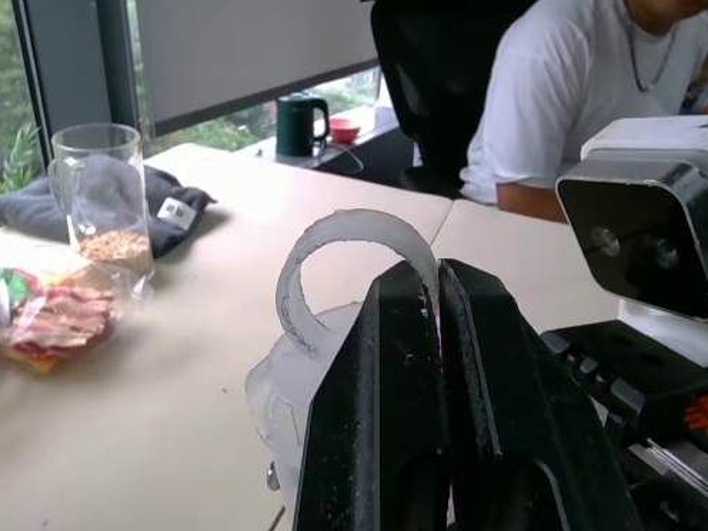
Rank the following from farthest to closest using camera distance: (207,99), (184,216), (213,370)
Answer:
(207,99)
(184,216)
(213,370)

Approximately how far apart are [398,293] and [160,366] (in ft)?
1.123

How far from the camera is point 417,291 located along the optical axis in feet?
0.271

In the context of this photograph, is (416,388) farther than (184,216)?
No

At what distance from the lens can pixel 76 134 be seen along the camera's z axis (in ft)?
1.418

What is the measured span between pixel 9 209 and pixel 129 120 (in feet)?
1.409

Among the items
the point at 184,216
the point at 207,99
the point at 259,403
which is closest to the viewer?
the point at 259,403

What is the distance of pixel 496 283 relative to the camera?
0.284ft

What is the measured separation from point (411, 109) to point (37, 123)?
64.5 centimetres

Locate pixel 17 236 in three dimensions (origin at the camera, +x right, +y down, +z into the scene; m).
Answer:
(-0.300, -0.026, 0.508)

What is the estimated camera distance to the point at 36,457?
1.047 ft

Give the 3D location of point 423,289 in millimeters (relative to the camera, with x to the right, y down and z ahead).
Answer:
(10, 3, 84)

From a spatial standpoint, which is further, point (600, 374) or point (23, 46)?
point (23, 46)

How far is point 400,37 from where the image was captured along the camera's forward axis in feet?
3.312

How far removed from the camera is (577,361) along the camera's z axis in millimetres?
139

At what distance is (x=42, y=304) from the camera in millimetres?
362

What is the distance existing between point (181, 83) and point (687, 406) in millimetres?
985

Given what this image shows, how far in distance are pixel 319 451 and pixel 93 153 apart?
40.5 cm

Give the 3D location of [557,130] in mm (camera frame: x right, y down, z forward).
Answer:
(311, -207, 844)

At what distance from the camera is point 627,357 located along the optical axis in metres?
0.139

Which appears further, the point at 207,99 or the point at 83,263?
the point at 207,99

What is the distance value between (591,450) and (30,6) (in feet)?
3.386

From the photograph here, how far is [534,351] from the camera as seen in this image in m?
0.071
